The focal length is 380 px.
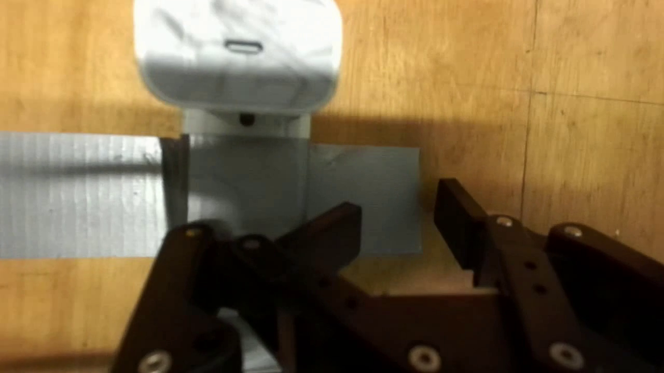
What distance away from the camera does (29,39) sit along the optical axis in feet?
0.459

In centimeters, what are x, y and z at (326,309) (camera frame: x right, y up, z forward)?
(-0.2, -2.5, 7.9)

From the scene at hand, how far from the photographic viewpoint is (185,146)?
0.126 m

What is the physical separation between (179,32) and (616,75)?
20.2 centimetres

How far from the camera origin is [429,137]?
170mm

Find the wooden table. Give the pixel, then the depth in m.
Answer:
[586, 155], 0.185 m

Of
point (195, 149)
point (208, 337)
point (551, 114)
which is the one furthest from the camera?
point (551, 114)

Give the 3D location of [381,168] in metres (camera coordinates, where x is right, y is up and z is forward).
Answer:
(0.021, 0.009, 0.166)

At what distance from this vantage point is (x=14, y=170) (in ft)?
0.461

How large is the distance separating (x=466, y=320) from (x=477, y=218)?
0.053 m

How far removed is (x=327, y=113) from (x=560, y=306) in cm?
11.2

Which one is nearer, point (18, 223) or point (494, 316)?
point (494, 316)

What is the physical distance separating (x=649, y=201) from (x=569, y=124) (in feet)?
0.198

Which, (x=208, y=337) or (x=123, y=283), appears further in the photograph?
(x=123, y=283)

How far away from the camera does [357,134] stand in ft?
0.539

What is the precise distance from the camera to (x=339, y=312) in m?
0.077

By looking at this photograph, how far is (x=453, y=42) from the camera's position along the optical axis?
17.0 centimetres

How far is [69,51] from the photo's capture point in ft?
0.468
